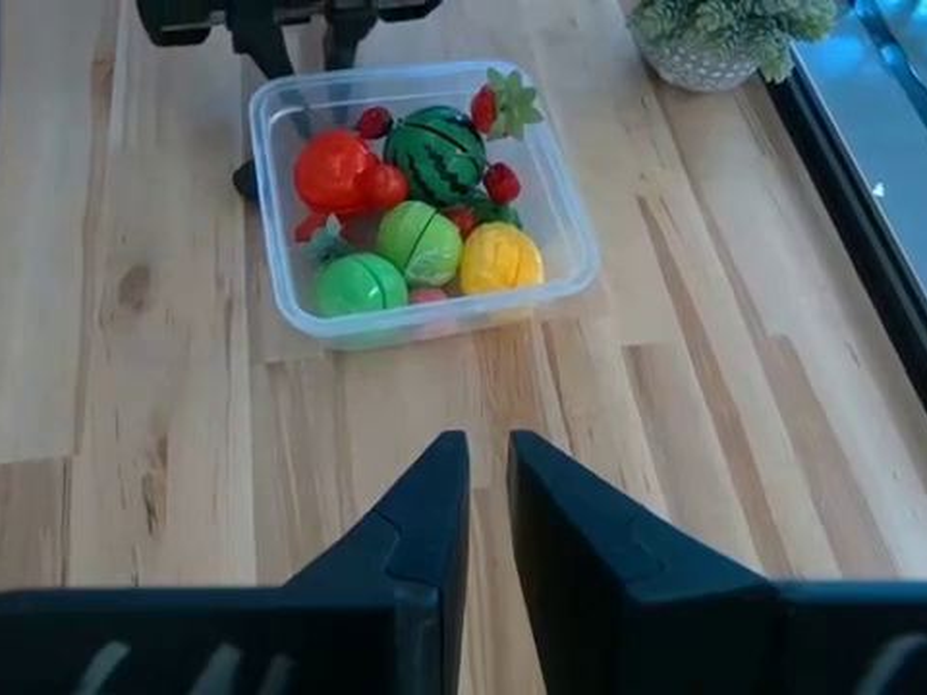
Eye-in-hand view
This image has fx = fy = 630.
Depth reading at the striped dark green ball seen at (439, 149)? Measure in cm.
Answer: Roughly 38.0cm
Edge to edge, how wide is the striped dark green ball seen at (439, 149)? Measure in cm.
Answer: Roughly 6.5cm
